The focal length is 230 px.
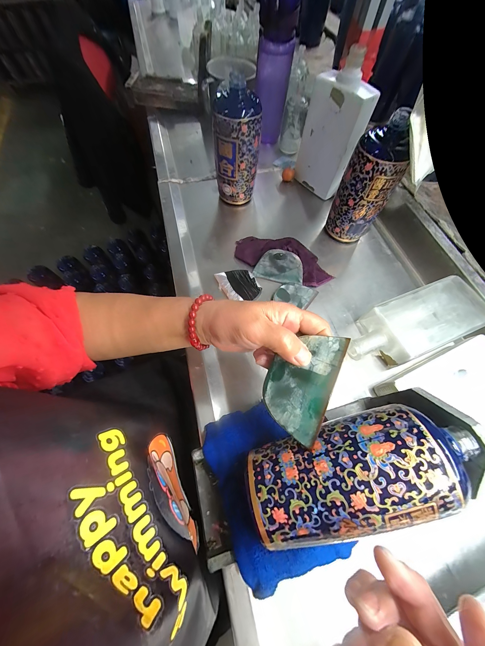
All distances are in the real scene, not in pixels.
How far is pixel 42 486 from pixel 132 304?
0.569 feet

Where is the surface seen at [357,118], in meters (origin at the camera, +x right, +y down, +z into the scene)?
(0.191, -0.341, 0.377)

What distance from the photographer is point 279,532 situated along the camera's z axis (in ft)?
0.57

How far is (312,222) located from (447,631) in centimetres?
52.7

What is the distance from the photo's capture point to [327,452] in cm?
18.4

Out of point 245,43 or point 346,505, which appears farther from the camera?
point 245,43

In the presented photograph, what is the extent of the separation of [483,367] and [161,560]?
0.42m

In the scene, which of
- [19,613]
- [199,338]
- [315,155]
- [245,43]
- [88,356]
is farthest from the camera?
[245,43]

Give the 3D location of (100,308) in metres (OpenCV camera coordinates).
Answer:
(-0.170, -0.018, 0.269)

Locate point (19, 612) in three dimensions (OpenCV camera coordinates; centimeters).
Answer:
(-10.1, 13.1, 10.2)

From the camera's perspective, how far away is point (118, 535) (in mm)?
161

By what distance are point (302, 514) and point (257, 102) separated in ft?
1.76

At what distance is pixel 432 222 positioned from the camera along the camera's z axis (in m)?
0.42

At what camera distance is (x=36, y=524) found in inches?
5.28

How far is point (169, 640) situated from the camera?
5.78 inches

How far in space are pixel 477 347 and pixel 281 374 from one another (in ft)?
1.02

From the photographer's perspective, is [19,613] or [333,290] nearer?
[19,613]

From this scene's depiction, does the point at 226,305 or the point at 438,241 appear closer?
the point at 226,305

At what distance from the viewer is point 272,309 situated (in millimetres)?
209

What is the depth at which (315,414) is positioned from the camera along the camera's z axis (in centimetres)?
19.4

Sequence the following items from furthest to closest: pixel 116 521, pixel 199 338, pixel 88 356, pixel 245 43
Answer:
pixel 245 43 > pixel 88 356 > pixel 199 338 > pixel 116 521

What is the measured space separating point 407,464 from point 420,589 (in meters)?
0.06

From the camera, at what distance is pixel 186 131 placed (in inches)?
24.25
